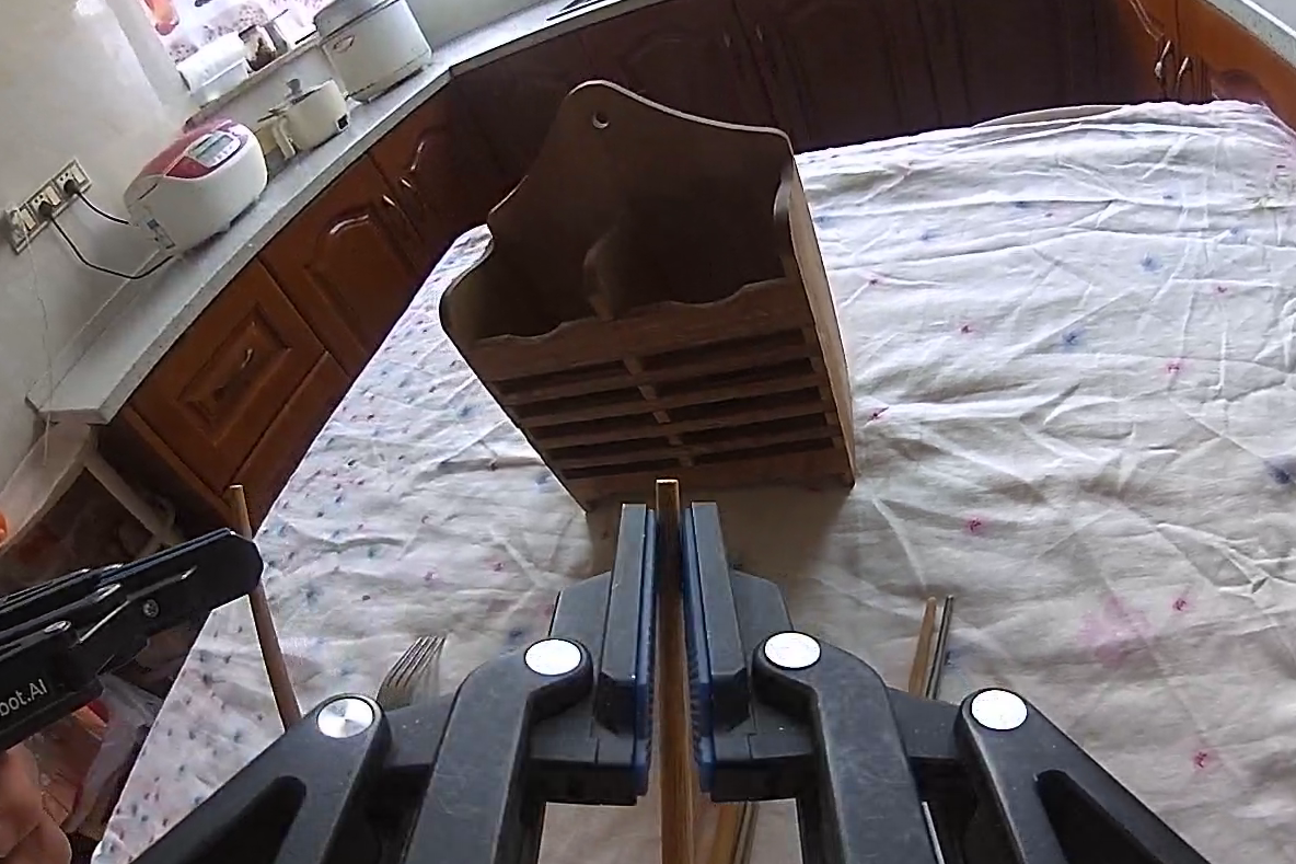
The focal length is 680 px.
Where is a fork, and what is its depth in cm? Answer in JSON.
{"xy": [417, 661], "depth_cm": 30.1}
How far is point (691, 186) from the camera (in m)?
0.27
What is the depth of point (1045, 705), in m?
0.19
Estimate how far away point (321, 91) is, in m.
1.36
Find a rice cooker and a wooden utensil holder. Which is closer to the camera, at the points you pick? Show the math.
Rice cooker: at (210, 172), depth ~ 106.8 cm
Wooden utensil holder: at (643, 315), depth ~ 24.9 cm
Depths: 24.9 < 106.8
Closer: wooden utensil holder
